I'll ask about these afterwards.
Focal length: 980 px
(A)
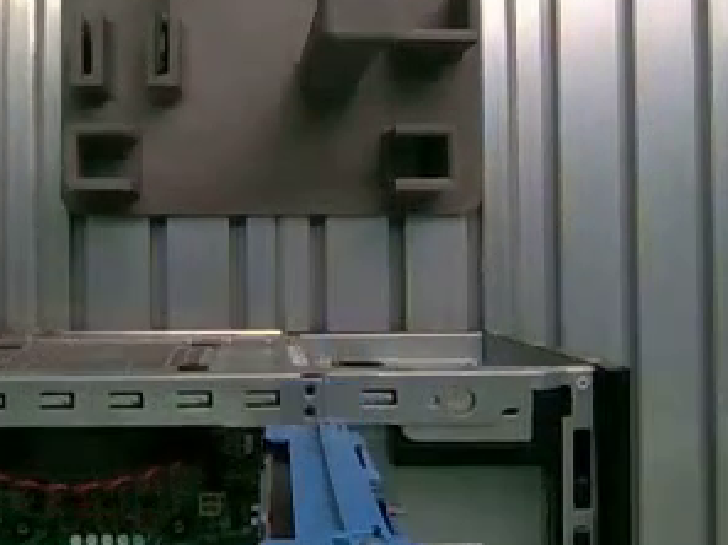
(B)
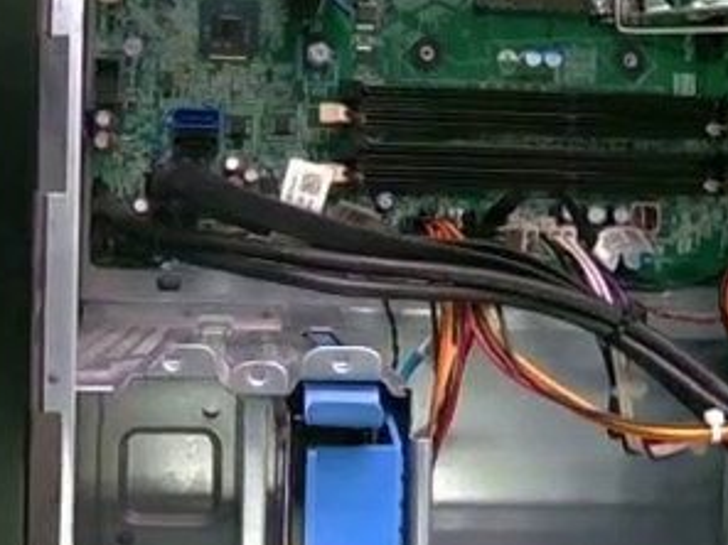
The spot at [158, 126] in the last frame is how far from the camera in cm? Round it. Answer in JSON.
{"result_cm": 34}
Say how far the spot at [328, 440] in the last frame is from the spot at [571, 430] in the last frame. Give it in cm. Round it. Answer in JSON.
{"result_cm": 19}
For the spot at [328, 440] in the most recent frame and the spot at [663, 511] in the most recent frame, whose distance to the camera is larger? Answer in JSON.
{"result": "spot at [663, 511] in the most recent frame"}
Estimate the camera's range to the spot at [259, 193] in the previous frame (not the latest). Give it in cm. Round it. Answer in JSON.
{"result_cm": 48}
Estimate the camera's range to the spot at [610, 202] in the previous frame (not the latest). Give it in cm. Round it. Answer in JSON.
{"result_cm": 50}
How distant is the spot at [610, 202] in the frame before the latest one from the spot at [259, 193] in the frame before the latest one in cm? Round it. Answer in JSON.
{"result_cm": 18}
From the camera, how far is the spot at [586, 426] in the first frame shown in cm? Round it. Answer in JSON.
{"result_cm": 33}
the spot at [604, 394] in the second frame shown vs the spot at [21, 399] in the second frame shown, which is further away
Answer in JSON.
{"result": "spot at [604, 394] in the second frame shown"}
